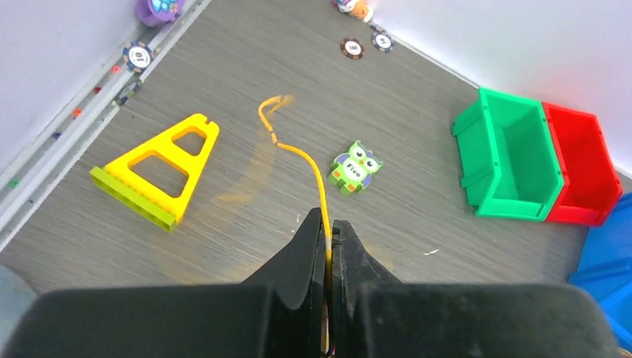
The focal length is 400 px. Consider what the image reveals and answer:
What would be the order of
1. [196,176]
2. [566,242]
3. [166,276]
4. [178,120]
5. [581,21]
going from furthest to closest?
[566,242]
[581,21]
[178,120]
[196,176]
[166,276]

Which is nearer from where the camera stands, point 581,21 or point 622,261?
point 622,261

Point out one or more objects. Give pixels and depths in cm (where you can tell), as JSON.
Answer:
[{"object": "single yellow cable", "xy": [322, 196]}, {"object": "small green owl block", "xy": [354, 167], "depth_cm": 51.8}]

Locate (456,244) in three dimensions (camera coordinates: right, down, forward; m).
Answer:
(0.195, 0.090, 0.542)

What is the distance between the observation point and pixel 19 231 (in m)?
0.398

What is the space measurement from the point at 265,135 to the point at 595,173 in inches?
20.65

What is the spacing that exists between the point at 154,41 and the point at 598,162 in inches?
27.02

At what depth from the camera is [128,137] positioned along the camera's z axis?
0.466 m

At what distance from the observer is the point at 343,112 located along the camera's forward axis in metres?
0.571

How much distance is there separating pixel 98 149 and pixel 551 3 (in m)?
0.625

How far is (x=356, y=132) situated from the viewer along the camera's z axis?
0.565m

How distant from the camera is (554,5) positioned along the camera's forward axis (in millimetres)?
548

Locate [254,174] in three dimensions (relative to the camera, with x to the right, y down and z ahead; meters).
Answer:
(-0.075, -0.005, 0.493)

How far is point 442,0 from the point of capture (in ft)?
1.977

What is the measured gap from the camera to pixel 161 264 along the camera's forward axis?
0.423m

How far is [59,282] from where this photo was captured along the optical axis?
390mm

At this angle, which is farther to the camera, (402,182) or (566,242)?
(566,242)

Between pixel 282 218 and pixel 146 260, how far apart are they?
153 mm
